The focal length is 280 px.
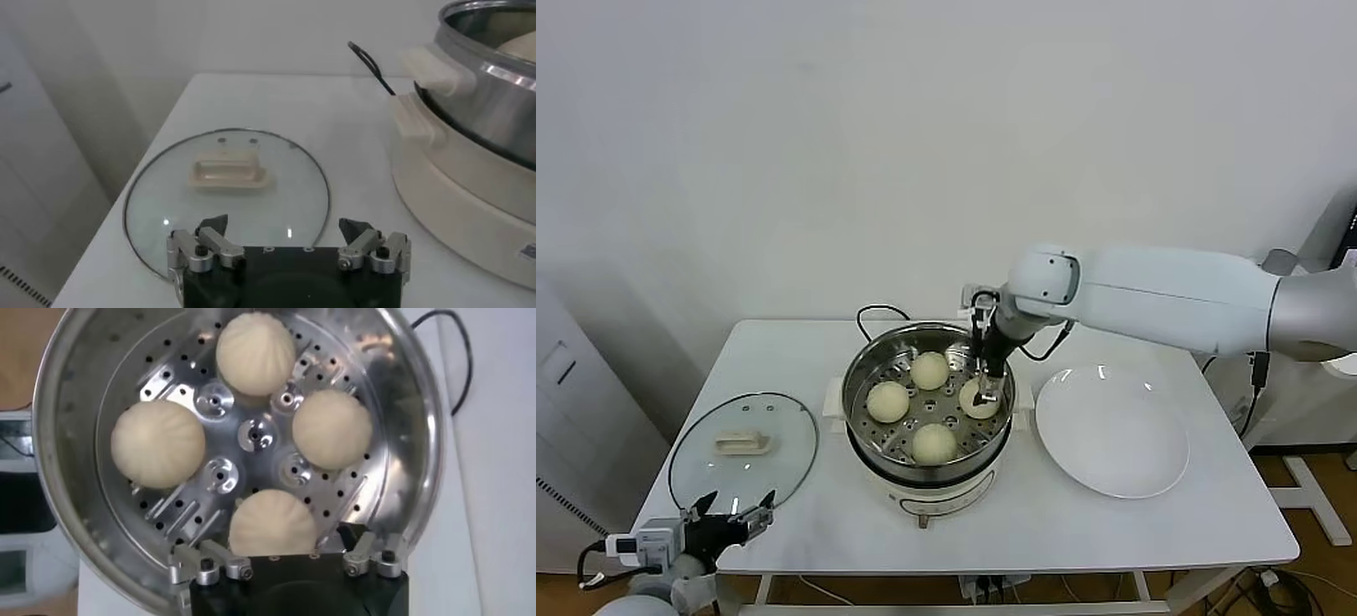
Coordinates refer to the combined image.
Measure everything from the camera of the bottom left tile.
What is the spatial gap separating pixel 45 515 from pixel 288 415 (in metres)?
0.835

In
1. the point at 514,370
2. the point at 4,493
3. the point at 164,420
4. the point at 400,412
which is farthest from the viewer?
the point at 4,493

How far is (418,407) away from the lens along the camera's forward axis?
9.02 inches

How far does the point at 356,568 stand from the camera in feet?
0.475

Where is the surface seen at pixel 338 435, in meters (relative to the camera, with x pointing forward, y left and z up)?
(0.222, -0.055, 0.025)

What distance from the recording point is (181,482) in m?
0.230

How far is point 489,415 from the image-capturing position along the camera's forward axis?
0.412m

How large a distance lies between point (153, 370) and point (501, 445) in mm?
473

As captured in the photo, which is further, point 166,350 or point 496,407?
point 496,407

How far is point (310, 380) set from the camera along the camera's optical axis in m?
0.282

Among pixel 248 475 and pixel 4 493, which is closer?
pixel 248 475

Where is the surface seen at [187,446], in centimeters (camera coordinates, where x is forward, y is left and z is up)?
(21.5, 6.5, 1.6)

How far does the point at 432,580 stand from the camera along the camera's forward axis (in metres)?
0.443

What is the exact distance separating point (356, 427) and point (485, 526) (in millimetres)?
364

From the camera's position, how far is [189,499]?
9.77 inches

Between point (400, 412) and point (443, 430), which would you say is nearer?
point (443, 430)

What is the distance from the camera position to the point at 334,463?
0.233 m

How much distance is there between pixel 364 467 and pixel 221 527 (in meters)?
0.152

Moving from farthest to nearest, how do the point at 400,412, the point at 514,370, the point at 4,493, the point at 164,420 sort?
the point at 4,493, the point at 514,370, the point at 400,412, the point at 164,420

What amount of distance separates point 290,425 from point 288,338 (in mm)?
80

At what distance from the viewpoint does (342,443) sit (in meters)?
0.223

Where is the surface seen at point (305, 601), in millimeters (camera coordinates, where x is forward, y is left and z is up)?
(126, -16, -61)

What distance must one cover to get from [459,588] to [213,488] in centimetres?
45.0
